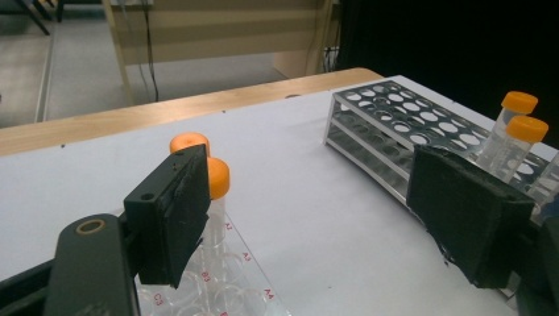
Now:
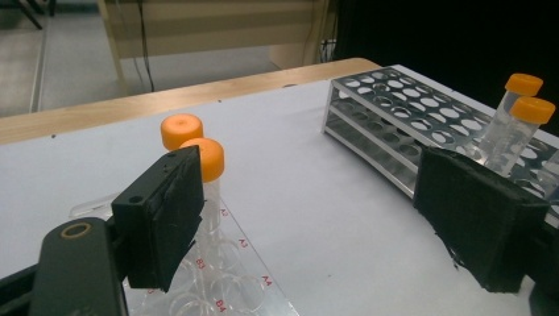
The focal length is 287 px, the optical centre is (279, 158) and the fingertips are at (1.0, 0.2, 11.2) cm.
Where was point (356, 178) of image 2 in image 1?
[357, 190]
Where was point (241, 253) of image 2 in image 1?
[245, 266]
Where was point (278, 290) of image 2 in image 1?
[280, 302]
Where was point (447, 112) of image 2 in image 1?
[446, 127]
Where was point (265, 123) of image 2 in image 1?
[268, 134]
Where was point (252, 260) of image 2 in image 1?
[255, 273]
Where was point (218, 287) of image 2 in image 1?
[221, 297]
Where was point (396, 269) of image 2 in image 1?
[395, 280]
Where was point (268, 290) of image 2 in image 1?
[270, 303]
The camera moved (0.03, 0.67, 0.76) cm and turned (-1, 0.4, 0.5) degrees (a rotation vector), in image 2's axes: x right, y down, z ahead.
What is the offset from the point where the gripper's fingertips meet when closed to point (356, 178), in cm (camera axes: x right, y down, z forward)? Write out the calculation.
Match in image 1: (357, 190)
Lens distortion: small
With the camera's turn undone = (357, 190) rotated by (1, -0.4, -0.5) degrees = (355, 184)
Parallax in y = 184 − 178 = 6 px, too small to triangulate
Depth ≈ 30.6 cm
Right of the camera = (x − centre x) × depth / focal length = (356 − 279) × 30.6 / 287 = 8.2 cm
Down from the camera = (y − centre y) × depth / focal length = (178 − 158) × 30.6 / 287 = 2.1 cm
Offset = (right, down, depth) − fingertips = (8.2, 2.1, 30.6) − (1.0, 0.2, 11.2) = (7.2, 1.9, 19.4) cm
Would closing now pinch that exact spot? no
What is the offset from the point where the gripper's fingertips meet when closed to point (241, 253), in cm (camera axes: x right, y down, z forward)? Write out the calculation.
Match in image 1: (245, 266)
Lens distortion: small
With the camera's turn undone = (245, 266) rotated by (1, -0.4, -0.5) degrees = (244, 261)
Parallax in y = 261 − 253 = 8 px, too small to triangulate
Depth ≈ 14.9 cm
Right of the camera = (x − centre x) × depth / focal length = (241 − 279) × 14.9 / 287 = -2.0 cm
Down from the camera = (y − centre y) × depth / focal length = (253 − 158) × 14.9 / 287 = 4.9 cm
Offset = (right, down, depth) − fingertips = (-2.0, 4.9, 14.9) − (1.0, 0.2, 11.2) = (-3.0, 4.7, 3.7) cm
Would closing now pinch that exact spot? no
